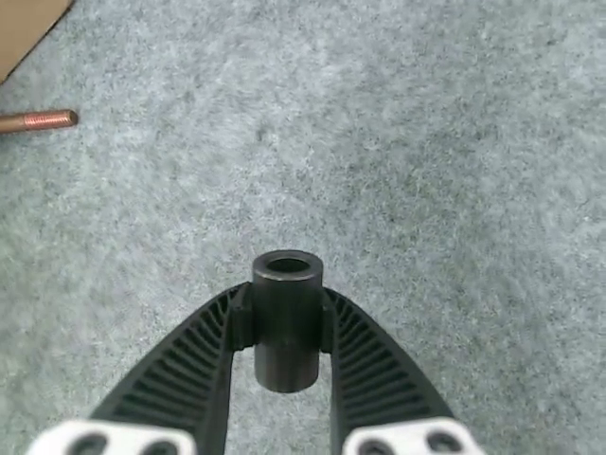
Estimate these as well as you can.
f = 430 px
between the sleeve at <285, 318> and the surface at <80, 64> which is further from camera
the surface at <80, 64>
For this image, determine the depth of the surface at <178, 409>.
about 8.3 cm
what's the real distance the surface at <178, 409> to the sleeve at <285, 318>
about 4.4 cm
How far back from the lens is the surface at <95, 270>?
about 23.6 cm
